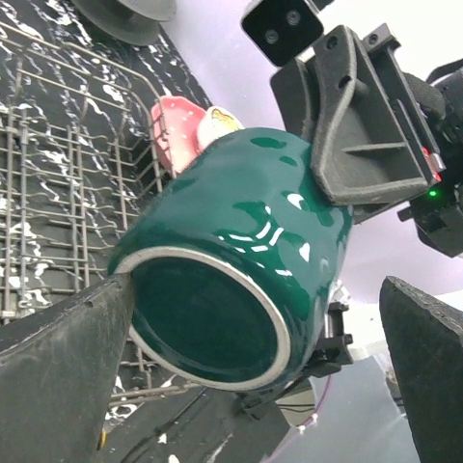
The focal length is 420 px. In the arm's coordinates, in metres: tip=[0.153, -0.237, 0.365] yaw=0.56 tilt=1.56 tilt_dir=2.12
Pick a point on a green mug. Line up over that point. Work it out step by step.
Green mug: pixel (231, 251)
Going straight down, the gripper lands at: (254, 285)
Offset right in the picture ~ -0.023 m
Offset up in the picture ~ -0.005 m (as if seen from straight overhead; perspective puts the point's pixel above the landing spot)
Picture right, in the arm's axes = (cos(yaw), sin(yaw)) = (cos(0.56), sin(0.56)) = (0.847, 0.531)
Picture up, in the arm's axes = (-sin(yaw), cos(yaw)) = (-0.531, 0.847)
Move = offset right * picture right + offset up * picture up = -0.023 * (0.847, 0.531) + (-0.005) * (-0.531, 0.847) = (-0.017, -0.016) m
Target = tip + move = (0.153, -0.237) + (-0.017, -0.016) = (0.136, -0.253) m
Distance to move = sqrt((-0.017)**2 + (-0.016)**2) = 0.023 m
Lined up before moving (within 0.02 m)? 0.023 >= 0.02, so no
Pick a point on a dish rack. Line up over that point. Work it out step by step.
Dish rack: pixel (12, 176)
Going straight down, the gripper lands at: (254, 285)
Offset right in the picture ~ -0.066 m
Offset up in the picture ~ 0.273 m
Picture right, in the arm's axes = (cos(yaw), sin(yaw)) = (cos(0.56), sin(0.56)) = (0.847, 0.531)
Picture up, in the arm's axes = (-sin(yaw), cos(yaw)) = (-0.531, 0.847)
Move = offset right * picture right + offset up * picture up = -0.066 * (0.847, 0.531) + 0.273 * (-0.531, 0.847) = (-0.201, 0.196) m
Target = tip + move = (0.153, -0.237) + (-0.201, 0.196) = (-0.048, -0.041) m
Distance to move = sqrt((-0.201)**2 + 0.196**2) = 0.281 m
Lined up before moving (within 0.02 m)? 0.281 >= 0.02, so no
